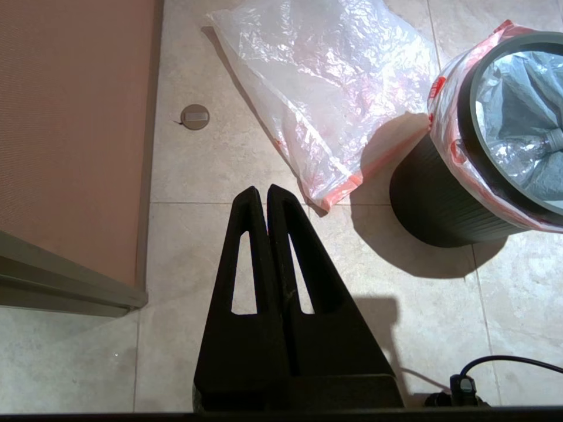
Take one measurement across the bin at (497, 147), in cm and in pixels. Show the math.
Real span ~ 28.0 cm
Opposite edges: (497, 44), (497, 238)
Span in pixels = 238 - 44 = 194 px
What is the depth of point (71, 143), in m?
0.344
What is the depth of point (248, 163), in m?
0.755
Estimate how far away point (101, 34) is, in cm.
42.6
